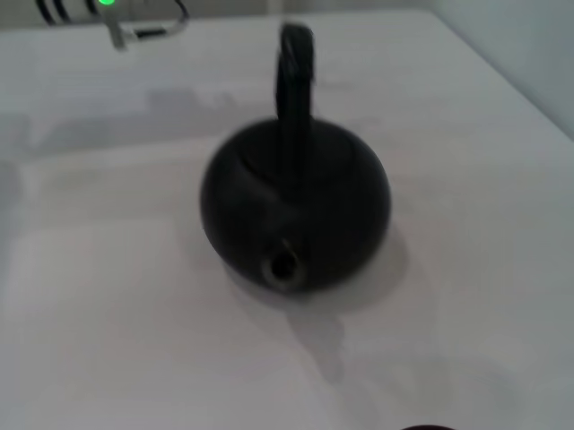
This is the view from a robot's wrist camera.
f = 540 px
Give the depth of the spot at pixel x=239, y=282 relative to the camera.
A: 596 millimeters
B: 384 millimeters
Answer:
B
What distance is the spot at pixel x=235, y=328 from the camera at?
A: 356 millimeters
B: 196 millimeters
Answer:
A
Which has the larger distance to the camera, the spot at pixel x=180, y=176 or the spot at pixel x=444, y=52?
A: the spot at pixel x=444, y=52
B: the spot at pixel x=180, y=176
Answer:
A
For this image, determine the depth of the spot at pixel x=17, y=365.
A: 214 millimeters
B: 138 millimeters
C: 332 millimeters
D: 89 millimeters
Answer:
C
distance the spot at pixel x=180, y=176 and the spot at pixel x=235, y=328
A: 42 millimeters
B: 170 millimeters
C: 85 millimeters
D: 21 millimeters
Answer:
B
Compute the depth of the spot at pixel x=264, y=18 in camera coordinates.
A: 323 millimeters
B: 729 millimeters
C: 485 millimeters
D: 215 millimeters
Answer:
B
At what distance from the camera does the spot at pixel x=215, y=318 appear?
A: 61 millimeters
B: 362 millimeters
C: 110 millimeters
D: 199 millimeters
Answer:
B
